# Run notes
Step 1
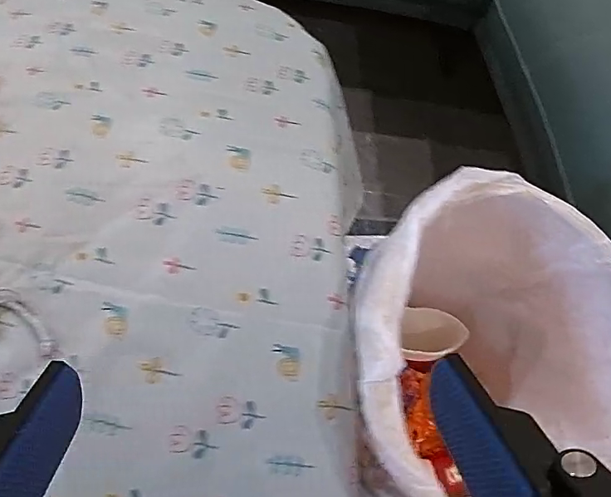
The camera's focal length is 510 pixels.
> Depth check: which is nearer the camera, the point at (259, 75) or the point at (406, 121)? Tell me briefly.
The point at (259, 75).
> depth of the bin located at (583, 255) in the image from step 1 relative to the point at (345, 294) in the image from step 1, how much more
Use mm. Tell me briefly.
Around 55 mm, I think.
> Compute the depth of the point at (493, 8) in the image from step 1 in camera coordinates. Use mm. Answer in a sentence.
That's 816 mm.
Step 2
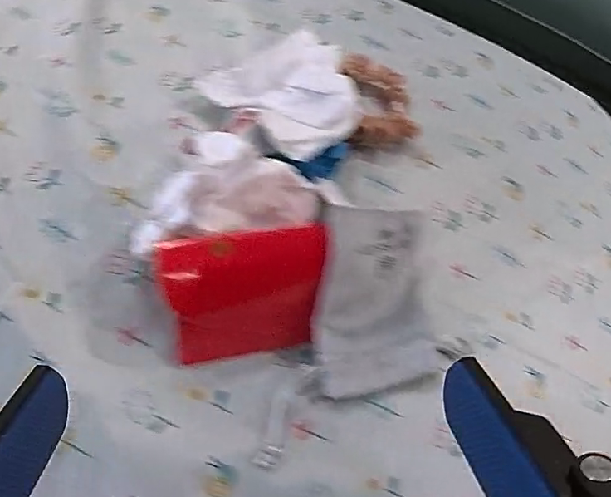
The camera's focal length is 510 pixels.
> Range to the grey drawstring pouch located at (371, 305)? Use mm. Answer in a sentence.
Its depth is about 264 mm.
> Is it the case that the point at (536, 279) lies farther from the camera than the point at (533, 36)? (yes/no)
no
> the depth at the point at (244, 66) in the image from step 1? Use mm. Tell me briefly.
Approximately 378 mm.
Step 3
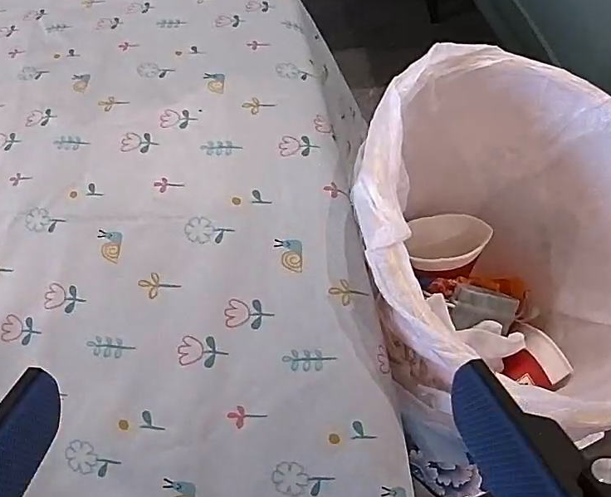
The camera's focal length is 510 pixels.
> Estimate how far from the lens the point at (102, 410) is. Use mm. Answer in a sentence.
It's roughly 222 mm from the lens.
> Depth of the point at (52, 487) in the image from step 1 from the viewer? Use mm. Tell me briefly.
Maybe 218 mm.
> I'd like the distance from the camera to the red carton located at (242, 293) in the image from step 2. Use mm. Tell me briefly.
Estimated at 228 mm.
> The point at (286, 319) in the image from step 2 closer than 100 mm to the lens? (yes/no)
no
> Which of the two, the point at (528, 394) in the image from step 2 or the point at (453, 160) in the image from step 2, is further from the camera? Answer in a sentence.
The point at (453, 160) in the image from step 2 is farther.
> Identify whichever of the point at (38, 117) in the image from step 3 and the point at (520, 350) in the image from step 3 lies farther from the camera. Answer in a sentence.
The point at (520, 350) in the image from step 3 is further.
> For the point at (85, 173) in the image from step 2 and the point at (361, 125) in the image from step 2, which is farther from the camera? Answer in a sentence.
The point at (361, 125) in the image from step 2 sits farther back.
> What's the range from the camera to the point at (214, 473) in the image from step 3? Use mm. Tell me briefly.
Roughly 214 mm.
